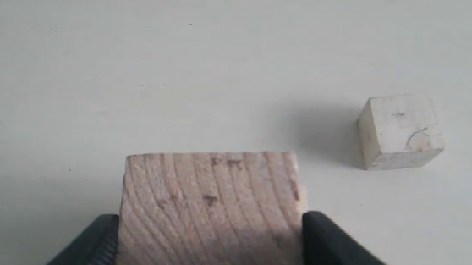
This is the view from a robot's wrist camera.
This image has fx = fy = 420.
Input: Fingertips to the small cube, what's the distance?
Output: 19.6 cm
